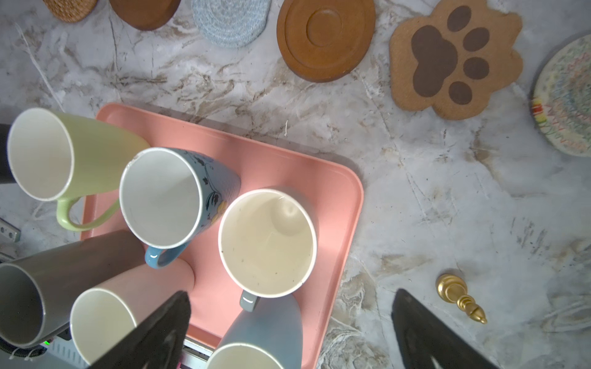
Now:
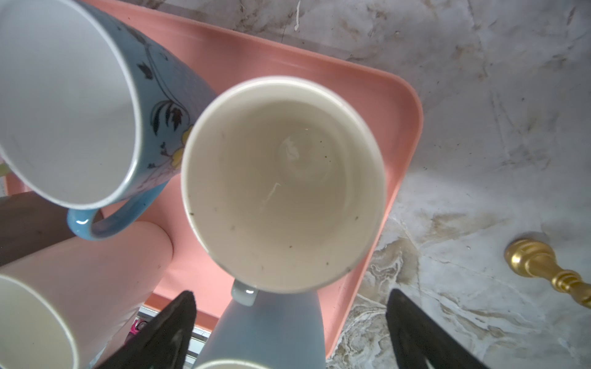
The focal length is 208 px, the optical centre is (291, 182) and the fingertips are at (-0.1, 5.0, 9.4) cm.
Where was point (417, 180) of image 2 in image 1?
[367, 230]
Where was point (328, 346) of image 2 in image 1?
[311, 362]
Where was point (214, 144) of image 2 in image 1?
[235, 214]
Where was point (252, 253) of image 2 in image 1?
[253, 275]
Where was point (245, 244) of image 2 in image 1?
[249, 270]
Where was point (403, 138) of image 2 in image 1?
[354, 203]
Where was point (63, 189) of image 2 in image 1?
[154, 237]
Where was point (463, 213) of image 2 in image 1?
[402, 254]
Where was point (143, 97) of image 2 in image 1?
[204, 193]
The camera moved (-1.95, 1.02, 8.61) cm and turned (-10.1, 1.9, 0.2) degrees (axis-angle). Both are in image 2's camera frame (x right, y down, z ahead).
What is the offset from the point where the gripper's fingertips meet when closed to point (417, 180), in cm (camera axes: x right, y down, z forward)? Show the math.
Match in image 1: (367, 230)
Lens distortion: small
Corrected for the turn = (367, 230) rotated by (10.1, -1.9, -0.2) degrees = (358, 192)
Disparity in x = 358 − 417 = -59 px
Pixels from centre = 358 − 291 = 67 px
Depth = (focal length × move right − pixels from centre × move ahead) ÷ disparity = (208 × (-1.95) − 67 × 8.61) ÷ (-59) = (-405.6 − 576.87) ÷ (-59) = -982.47 ÷ (-59) = 16.7 cm
Right of the camera = (x − centre x) × depth ÷ focal length = (417 − 291) × 16.7 ÷ 208 = 10.1 cm
Down from the camera = (y − centre y) × depth ÷ focal length = (180 − 182) × 16.7 ÷ 208 = -0.2 cm
Offset = (right, down, depth) − fingertips = (10.1, -0.2, 16.7) − (-0.1, 5.0, 9.4) = (10.2, -5.2, 7.3) cm
Between the fingers? no
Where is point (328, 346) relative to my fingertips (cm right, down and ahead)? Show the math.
Match in image 1: (311, 362)
Lens distortion: small
Corrected for the turn = (311, 362) rotated by (10.1, -1.9, -0.2) degrees = (303, 305)
Disparity in y = 305 − 346 = -41 px
Pixels from centre = 305 − 182 = 123 px
Depth = (focal length × move down − pixels from centre × move ahead) ÷ disparity = (208 × 1.02 − 123 × 8.61) ÷ (-41) = (212.16 − 1059.03) ÷ (-41) = -846.87 ÷ (-41) = 20.7 cm
Right of the camera ≈ 3.7 cm
Down from the camera ≈ 15.3 cm
Offset = (right, down, depth) − fingertips = (3.7, 15.3, 20.7) − (-0.1, 5.0, 9.4) = (3.8, 10.3, 11.3) cm
Between the fingers? no
